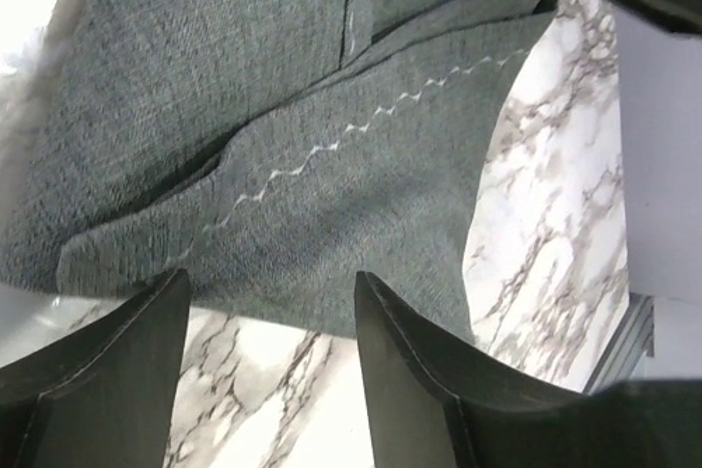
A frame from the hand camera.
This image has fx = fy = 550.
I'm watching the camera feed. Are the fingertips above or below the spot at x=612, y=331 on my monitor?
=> Above
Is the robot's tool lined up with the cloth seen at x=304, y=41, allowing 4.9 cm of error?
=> Yes
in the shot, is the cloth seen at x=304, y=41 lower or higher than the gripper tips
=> Higher
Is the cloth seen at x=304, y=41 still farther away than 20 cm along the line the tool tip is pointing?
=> No
